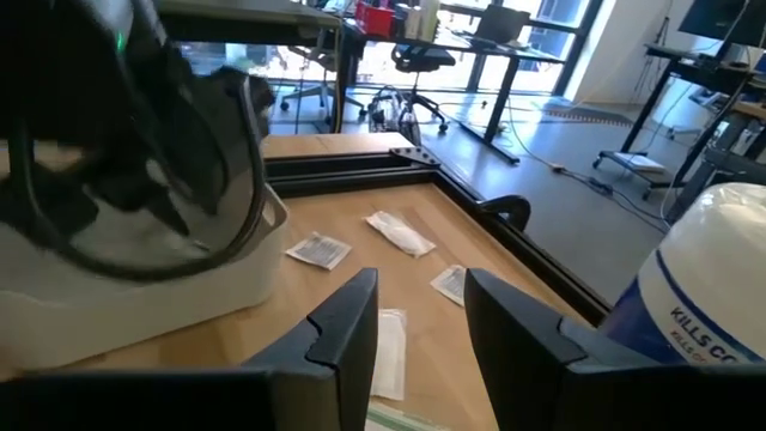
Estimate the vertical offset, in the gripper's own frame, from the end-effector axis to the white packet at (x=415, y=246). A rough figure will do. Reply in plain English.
Go 14 cm down.
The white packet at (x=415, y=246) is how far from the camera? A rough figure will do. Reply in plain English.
Approximately 45 cm.
